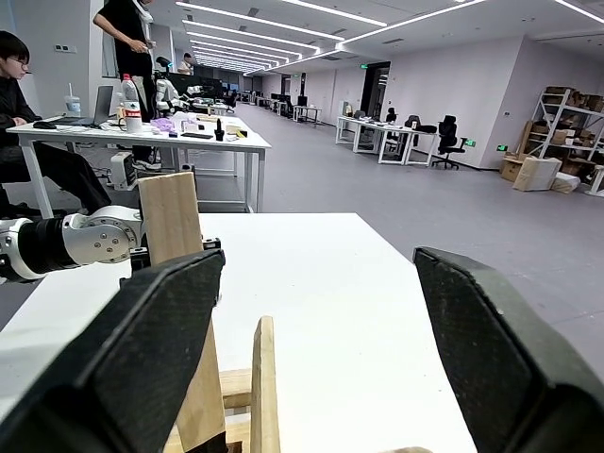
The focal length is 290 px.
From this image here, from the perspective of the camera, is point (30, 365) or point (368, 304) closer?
point (30, 365)

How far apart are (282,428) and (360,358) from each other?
0.472 ft

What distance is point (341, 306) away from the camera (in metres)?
0.503

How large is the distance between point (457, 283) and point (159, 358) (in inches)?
2.90

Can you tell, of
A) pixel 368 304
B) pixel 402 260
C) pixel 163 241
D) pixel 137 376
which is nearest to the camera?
pixel 137 376

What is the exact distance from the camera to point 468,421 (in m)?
0.071

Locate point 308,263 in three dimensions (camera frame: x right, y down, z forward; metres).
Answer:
(-0.013, 0.052, 0.623)

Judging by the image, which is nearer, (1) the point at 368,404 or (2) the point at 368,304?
(1) the point at 368,404

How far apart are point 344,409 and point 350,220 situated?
1.988 ft

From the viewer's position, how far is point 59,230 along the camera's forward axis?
312 millimetres

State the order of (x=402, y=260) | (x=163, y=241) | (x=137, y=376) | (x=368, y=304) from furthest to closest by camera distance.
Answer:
(x=402, y=260)
(x=368, y=304)
(x=163, y=241)
(x=137, y=376)

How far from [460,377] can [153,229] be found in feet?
0.683

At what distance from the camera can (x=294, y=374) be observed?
0.369 m

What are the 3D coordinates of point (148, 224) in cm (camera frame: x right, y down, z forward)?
(-11.9, -1.2, 20.6)

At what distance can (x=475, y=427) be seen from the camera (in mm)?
68

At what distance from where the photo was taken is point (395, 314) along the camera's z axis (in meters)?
0.497

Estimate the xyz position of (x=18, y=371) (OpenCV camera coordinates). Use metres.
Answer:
(-0.346, 0.153, 0.329)

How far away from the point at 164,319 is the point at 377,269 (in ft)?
1.944

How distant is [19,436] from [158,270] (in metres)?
0.038

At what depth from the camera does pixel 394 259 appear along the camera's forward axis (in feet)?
2.230

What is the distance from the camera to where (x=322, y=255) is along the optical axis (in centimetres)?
66.4

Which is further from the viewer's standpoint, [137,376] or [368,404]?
[368,404]

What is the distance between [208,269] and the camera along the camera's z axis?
8.9 cm
